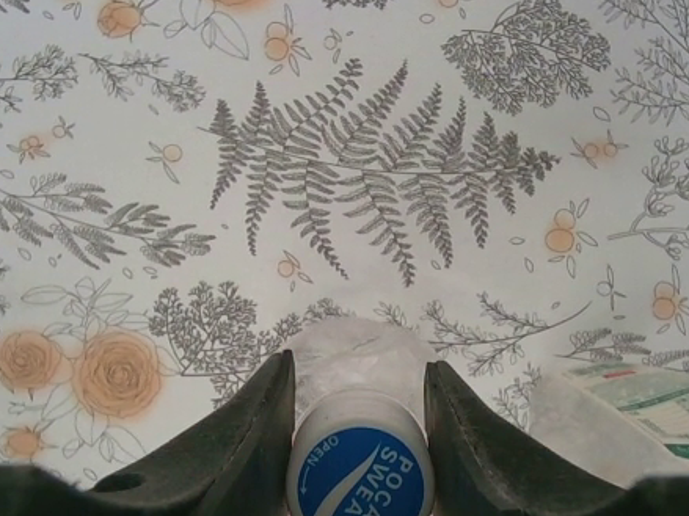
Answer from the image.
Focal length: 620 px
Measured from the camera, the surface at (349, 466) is 0.12 meters away.
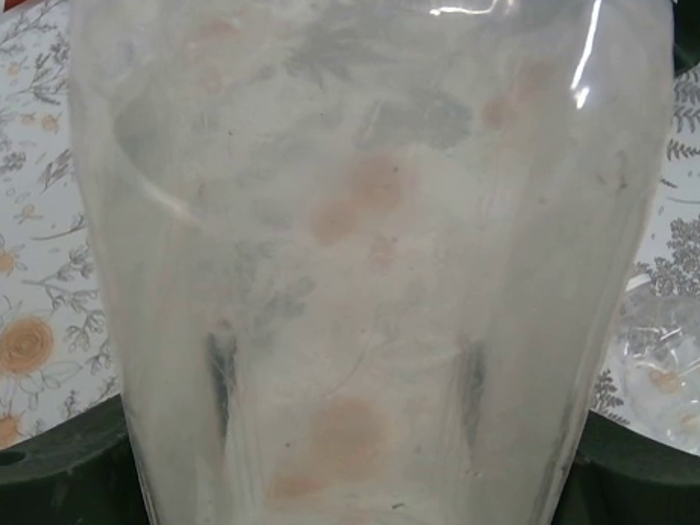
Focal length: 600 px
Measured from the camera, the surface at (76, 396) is 0.37 meters away.
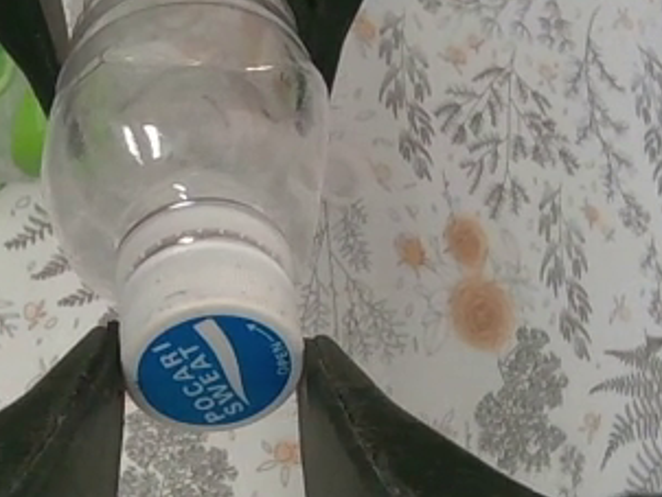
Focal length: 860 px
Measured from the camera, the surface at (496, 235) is 0.53 meters away.
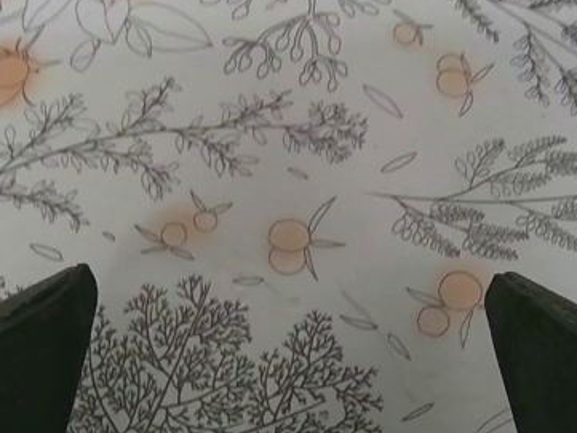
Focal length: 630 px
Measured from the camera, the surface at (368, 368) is 0.16 meters away.
